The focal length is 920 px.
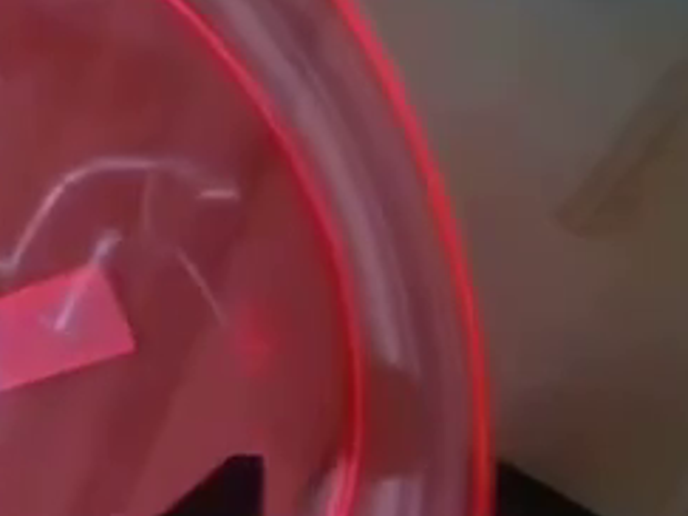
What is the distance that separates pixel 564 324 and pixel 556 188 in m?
0.01

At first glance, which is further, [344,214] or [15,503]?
[15,503]

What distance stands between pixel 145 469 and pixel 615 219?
0.205 feet

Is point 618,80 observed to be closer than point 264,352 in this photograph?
Yes

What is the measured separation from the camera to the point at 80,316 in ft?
0.35

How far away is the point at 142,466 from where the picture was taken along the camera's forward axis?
4.28 inches

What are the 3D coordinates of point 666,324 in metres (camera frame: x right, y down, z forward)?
(0.028, 0.006, 0.081)

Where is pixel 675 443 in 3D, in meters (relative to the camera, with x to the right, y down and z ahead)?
(0.031, 0.017, 0.085)

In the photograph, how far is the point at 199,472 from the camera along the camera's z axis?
10.6 cm

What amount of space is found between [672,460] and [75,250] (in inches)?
2.69

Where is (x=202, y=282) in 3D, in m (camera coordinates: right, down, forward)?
(-0.016, 0.003, 0.102)

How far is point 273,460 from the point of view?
4.03 inches

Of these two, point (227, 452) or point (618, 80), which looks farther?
point (227, 452)

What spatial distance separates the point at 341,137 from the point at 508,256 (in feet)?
0.07

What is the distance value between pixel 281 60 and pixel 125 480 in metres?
0.05

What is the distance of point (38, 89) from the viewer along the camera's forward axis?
0.10 metres

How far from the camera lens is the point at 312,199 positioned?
0.313 ft

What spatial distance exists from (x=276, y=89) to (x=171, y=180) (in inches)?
0.63

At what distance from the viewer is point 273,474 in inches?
4.04

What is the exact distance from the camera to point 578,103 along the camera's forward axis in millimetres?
77

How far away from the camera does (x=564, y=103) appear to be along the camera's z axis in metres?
0.08
